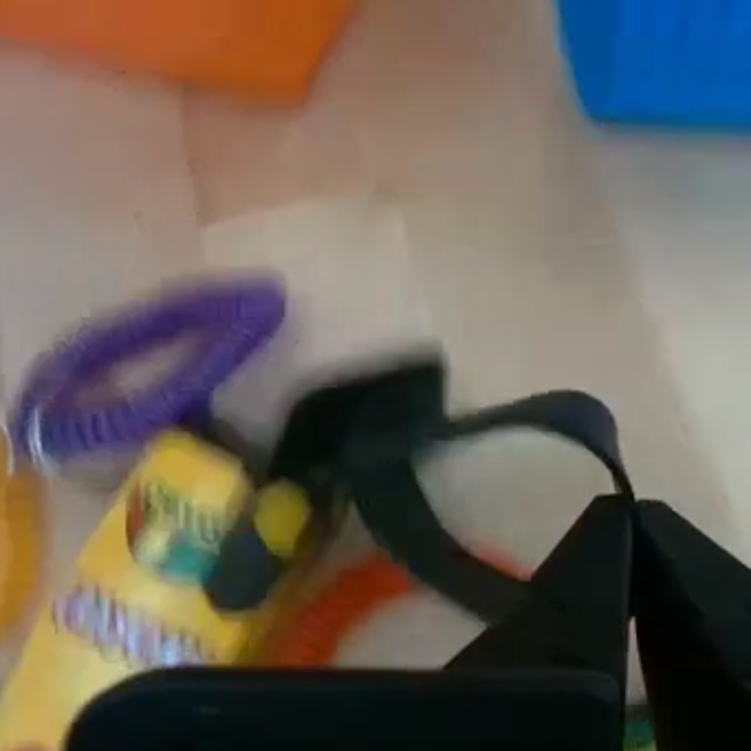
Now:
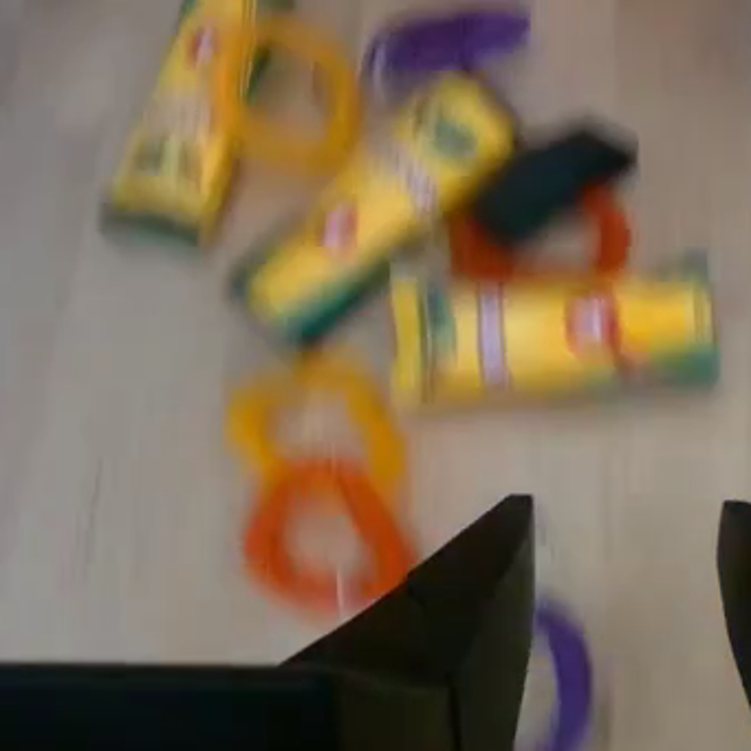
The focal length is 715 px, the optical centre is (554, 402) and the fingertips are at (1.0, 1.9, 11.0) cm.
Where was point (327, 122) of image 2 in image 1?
out of view
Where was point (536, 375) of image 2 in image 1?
out of view
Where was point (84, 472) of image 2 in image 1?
out of view
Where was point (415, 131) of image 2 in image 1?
[133, 552]
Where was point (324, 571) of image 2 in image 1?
out of view
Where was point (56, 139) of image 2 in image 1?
out of view
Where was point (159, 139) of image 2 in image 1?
out of view
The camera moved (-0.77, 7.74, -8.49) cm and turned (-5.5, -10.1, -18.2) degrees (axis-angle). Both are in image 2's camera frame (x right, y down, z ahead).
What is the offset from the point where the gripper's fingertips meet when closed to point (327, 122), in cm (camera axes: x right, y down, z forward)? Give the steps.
Same point in image 1: out of view, so can't triangulate
Depth ≈ 25.0 cm
Right of the camera = (x − centre x) × depth / focal length = (327 − 554) × 25.0 / 715 = -7.9 cm
Down from the camera = (y − centre y) × depth / focal length = (122 − 402) × 25.0 / 715 = -9.8 cm
Offset = (right, down, depth) − fingertips = (-7.9, -9.8, 25.0) − (1.0, 1.9, 11.0) = (-8.9, -11.7, 14.0) cm
Is that point where the fingertips would close? no
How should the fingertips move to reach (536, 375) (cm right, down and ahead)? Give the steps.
Same point in image 1: out of view, so can't triangulate
Depth ≈ 20.4 cm
Right of the camera = (x − centre x) × depth / focal length = (536 − 554) × 20.4 / 715 = -0.5 cm
Down from the camera = (y − centre y) × depth / focal length = (375 − 402) × 20.4 / 715 = -0.8 cm
Offset = (right, down, depth) − fingertips = (-0.5, -0.8, 20.4) − (1.0, 1.9, 11.0) = (-1.5, -2.7, 9.4) cm
Is that point where the fingertips would close? no
